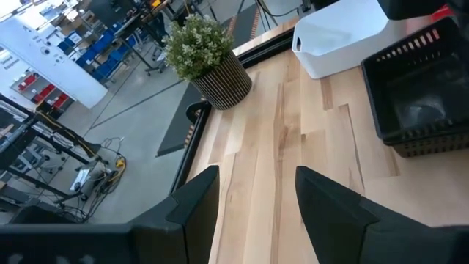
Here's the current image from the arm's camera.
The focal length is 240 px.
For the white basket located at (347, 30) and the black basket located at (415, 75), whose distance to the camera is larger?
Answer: The white basket.
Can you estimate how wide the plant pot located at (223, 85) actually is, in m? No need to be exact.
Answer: 0.13 metres.
